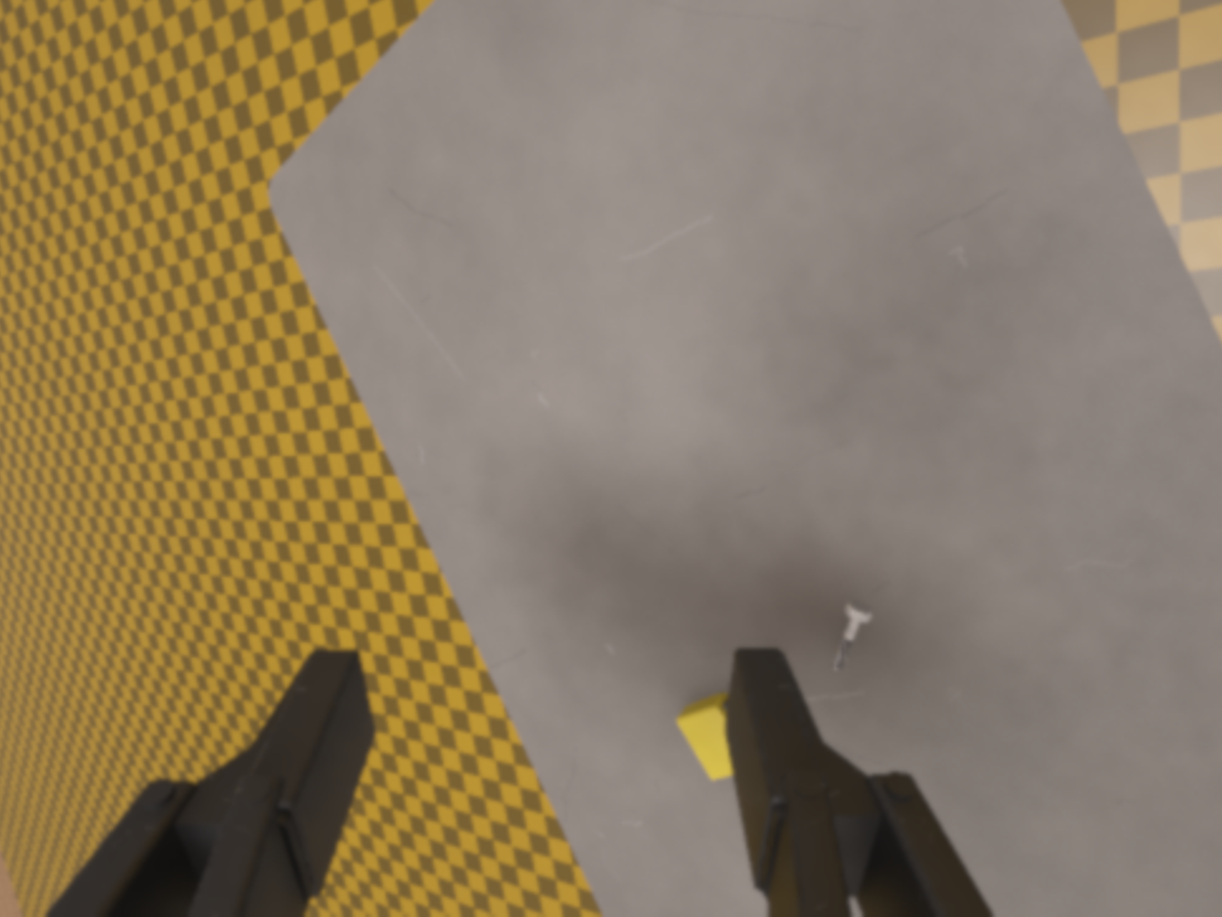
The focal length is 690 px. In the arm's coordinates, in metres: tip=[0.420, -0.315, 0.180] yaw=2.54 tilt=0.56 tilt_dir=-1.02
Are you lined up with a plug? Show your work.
Plug: pixel (709, 734)
Spot straight below the gripper: (707, 538)
Gap right in the image ≈ 0.008 m
Gap up in the image ≈ -0.063 m
Image right, in the arm's axes = (cos(yaw), sin(yaw)) = (cos(2.54), sin(2.54)) = (-0.824, 0.566)
Image up, in the arm's axes = (-sin(yaw), cos(yaw)) = (-0.566, -0.824)
Move = gap right × image right + gap up × image up = 0.008 × (-0.824, 0.566) + (-0.063) × (-0.566, -0.824) = (0.029, 0.056) m
Target = tip + move = (0.420, -0.315) + (0.029, 0.056) = (0.449, -0.259) m
Distance to move = √(0.029² + 0.056²) = 0.063 m
Lined up (within 0.02 m)? 0.063 ≥ 0.02, so no
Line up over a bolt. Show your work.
Bolt: pixel (855, 615)
Spot straight below the gripper: (707, 538)
Gap right in the image ≈ 0.048 m
Gap up in the image ≈ -0.010 m
Image right, in the arm's axes = (cos(yaw), sin(yaw)) = (cos(2.54), sin(2.54)) = (-0.824, 0.566)
Image up, in the arm's axes = (-sin(yaw), cos(yaw)) = (-0.566, -0.824)
Move = gap right × image right + gap up × image up = 0.048 × (-0.824, 0.566) + (-0.010) × (-0.566, -0.824) = (-0.034, 0.035) m
Target = tip + move = (0.420, -0.315) + (-0.034, 0.035) = (0.386, -0.280) m
Distance to move = √((-0.034)² + 0.035²) = 0.049 m
Lined up already (within 0.02 m)? 0.049 ≥ 0.02, so no
